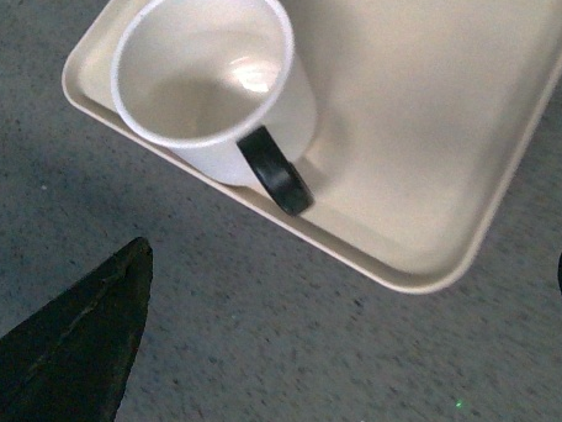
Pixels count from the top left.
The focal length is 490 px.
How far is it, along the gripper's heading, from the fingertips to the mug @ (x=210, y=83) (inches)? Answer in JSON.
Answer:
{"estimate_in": 9.1}
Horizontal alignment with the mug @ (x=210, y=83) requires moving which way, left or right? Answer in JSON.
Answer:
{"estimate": "left"}
